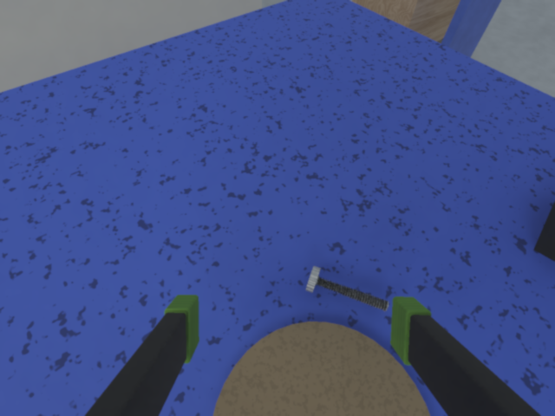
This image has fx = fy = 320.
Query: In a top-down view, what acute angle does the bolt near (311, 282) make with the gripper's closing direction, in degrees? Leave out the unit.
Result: 21
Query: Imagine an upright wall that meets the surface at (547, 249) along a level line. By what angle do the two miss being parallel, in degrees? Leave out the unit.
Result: 0
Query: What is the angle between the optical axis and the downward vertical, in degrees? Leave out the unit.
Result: 36
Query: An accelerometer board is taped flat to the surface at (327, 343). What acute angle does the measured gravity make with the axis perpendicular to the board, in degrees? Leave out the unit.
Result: 0
